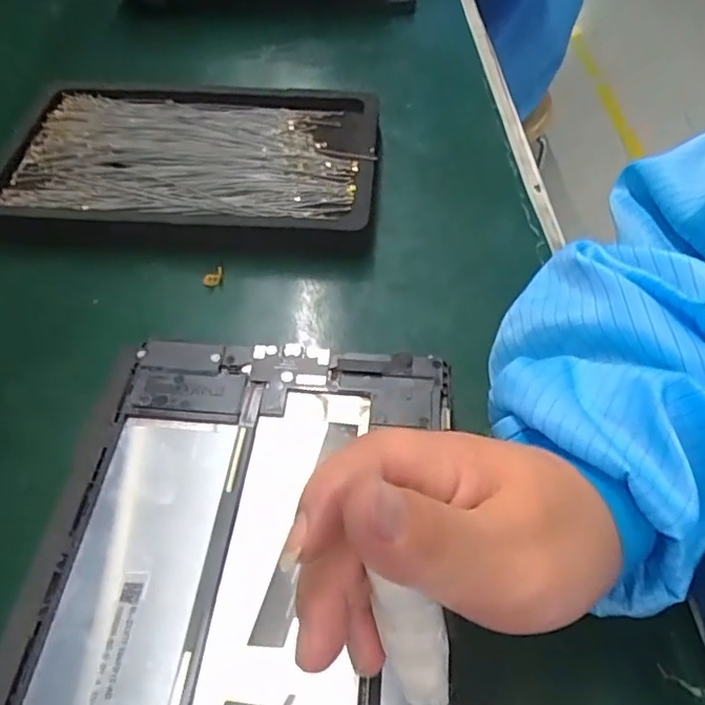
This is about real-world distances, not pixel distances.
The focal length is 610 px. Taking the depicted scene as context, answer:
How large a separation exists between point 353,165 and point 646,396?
0.863ft

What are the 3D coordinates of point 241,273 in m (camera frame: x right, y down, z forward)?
(-0.066, -0.047, 0.366)

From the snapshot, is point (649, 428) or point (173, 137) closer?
point (649, 428)

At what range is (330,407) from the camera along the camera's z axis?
0.275 meters

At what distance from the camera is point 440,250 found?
38.2cm

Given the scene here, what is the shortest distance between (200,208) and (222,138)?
0.072 metres

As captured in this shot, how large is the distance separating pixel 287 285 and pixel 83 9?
49.8cm

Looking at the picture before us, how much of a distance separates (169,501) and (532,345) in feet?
0.532

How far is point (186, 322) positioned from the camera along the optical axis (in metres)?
0.344

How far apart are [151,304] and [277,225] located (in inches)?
3.39

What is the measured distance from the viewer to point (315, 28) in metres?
0.539

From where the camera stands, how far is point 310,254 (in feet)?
1.201

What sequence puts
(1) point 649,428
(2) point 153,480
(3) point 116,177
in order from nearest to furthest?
(1) point 649,428, (2) point 153,480, (3) point 116,177

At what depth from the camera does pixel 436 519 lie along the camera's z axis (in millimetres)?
154

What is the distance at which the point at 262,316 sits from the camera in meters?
0.349

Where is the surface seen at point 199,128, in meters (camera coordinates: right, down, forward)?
(-0.105, -0.153, 0.425)

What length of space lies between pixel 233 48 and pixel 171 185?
0.242m

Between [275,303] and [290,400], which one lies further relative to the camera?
[275,303]

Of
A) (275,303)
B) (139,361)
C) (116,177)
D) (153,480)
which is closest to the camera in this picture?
(153,480)

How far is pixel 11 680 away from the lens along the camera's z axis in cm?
20.8

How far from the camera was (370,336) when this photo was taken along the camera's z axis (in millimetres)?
333

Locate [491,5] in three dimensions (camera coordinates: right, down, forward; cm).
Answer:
(16.1, -40.2, 73.1)
